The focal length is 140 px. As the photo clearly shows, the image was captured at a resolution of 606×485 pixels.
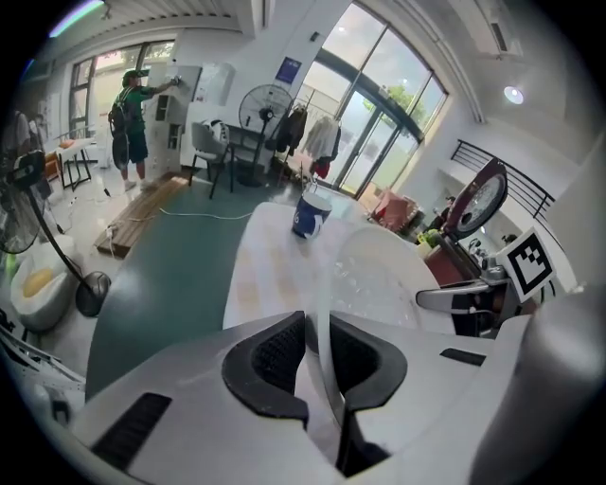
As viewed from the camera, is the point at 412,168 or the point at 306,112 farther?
the point at 412,168

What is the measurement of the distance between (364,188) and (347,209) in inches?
51.78

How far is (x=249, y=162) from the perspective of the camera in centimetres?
228.4

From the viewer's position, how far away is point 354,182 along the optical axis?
3.627 metres

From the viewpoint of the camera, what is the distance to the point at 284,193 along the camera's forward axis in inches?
88.96

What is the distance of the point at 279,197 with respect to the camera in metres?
2.094

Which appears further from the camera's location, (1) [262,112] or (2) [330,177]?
(2) [330,177]

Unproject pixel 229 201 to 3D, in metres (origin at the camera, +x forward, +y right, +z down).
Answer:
(1.518, -0.917, -0.475)

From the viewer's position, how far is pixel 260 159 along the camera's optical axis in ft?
7.931

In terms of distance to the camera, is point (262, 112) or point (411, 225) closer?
point (262, 112)

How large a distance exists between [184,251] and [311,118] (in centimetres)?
301.1

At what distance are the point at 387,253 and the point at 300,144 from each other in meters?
3.191

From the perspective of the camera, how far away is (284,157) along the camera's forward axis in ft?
8.104

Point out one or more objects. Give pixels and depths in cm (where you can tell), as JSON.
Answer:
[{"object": "steamer tray", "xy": [378, 275], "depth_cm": 15.5}, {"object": "small cup", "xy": [310, 213], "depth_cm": 29.6}, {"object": "person", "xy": [136, 118]}, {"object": "standing fan", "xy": [262, 104]}]

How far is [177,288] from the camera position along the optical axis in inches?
27.49

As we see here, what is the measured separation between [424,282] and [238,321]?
0.245 m

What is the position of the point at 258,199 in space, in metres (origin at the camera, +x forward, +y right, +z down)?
(1.811, -0.657, -0.568)

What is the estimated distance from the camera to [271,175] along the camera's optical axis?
8.508 feet
